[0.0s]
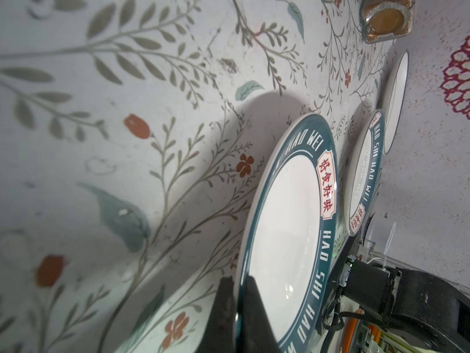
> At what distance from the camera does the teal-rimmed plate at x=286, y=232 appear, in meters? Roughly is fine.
0.16 m
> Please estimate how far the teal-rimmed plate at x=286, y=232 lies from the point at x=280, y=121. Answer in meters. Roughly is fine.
0.08 m
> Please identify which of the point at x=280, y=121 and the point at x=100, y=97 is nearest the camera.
the point at x=100, y=97
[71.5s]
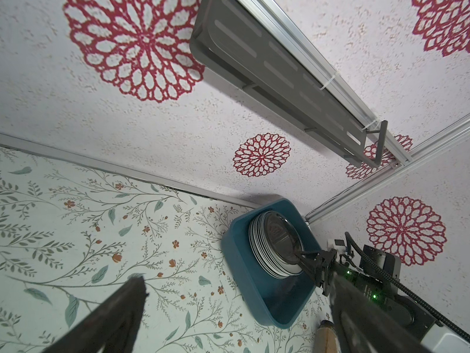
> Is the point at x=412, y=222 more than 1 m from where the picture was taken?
no
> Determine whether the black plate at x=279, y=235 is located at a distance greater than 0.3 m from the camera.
yes
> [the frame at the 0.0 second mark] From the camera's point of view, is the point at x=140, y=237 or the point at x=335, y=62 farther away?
the point at x=335, y=62
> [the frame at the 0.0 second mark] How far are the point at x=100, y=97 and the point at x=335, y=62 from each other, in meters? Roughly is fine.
0.20 m
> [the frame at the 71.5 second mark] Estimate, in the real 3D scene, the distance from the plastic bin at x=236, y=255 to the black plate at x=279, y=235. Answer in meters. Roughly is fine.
0.20 m
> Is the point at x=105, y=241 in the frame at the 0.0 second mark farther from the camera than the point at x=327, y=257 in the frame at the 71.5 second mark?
no
